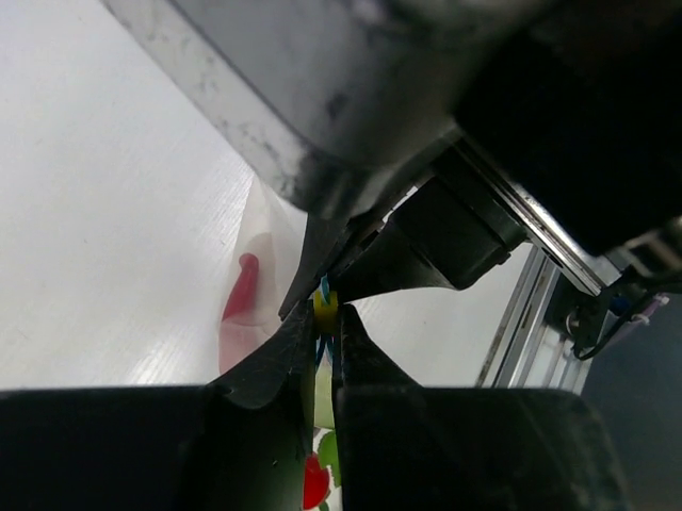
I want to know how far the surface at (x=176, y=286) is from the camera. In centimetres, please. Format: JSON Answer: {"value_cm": 35}
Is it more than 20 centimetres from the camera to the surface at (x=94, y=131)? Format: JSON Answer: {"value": true}
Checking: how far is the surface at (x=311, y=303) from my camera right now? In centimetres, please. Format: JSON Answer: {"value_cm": 14}
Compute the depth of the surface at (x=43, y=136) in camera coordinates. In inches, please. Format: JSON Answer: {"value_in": 13}
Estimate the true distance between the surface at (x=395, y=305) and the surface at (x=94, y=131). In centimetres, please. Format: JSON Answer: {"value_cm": 31}
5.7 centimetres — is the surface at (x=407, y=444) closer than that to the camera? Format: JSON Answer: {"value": true}
